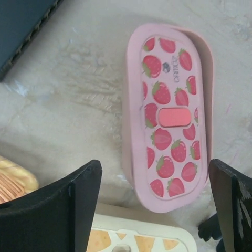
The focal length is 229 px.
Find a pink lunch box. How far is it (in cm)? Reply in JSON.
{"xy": [167, 115], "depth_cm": 22.9}
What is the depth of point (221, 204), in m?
0.12
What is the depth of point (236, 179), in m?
0.10
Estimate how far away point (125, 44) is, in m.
0.27
